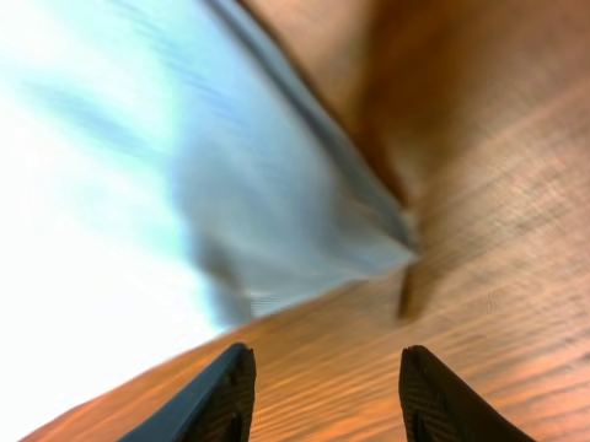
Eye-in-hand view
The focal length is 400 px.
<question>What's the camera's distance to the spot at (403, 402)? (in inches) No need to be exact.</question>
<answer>Looks like 4 in.</answer>
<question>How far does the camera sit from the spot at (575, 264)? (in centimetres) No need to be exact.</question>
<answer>Approximately 8 cm.</answer>
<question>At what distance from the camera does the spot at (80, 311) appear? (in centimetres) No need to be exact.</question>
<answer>I'd say 13 cm.</answer>
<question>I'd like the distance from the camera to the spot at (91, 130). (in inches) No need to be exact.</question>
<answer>The spot at (91, 130) sits about 4 in away.</answer>
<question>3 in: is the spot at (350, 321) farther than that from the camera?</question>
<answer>Yes</answer>
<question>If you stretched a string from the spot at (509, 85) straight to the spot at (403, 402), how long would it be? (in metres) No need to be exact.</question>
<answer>Best guess: 0.07 m.</answer>
